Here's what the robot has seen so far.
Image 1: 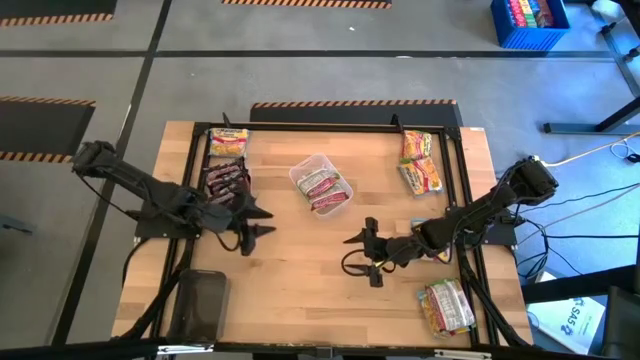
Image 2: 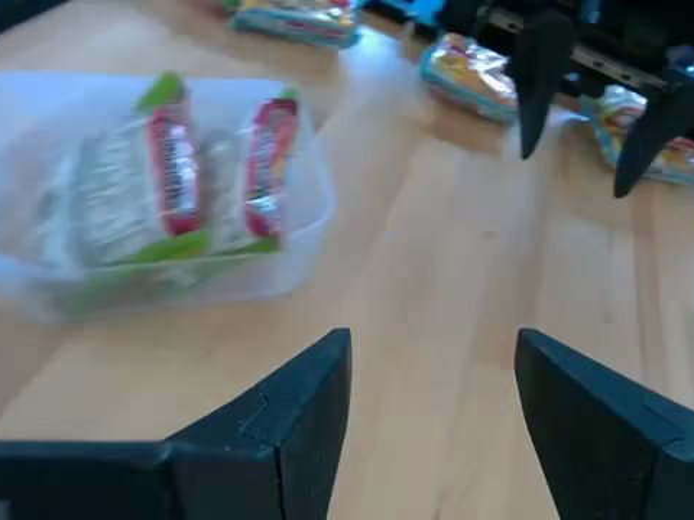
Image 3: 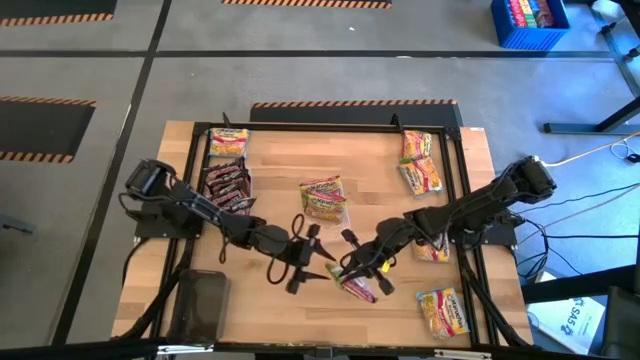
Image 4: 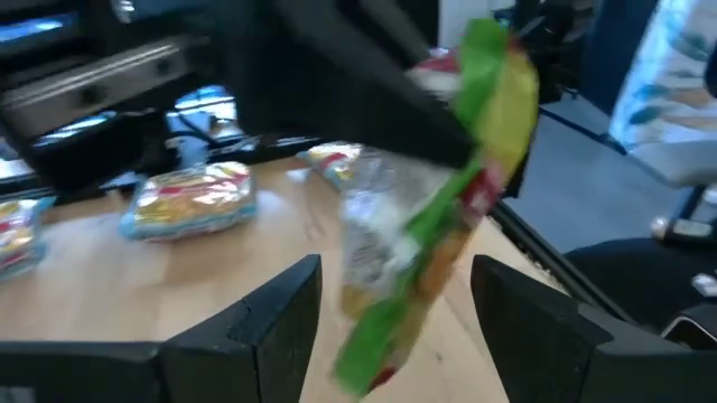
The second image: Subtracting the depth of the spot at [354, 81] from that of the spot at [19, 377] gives -24.0 centimetres.
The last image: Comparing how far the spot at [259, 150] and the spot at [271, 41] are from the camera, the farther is the spot at [259, 150].
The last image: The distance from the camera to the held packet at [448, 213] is 10.7 centimetres.
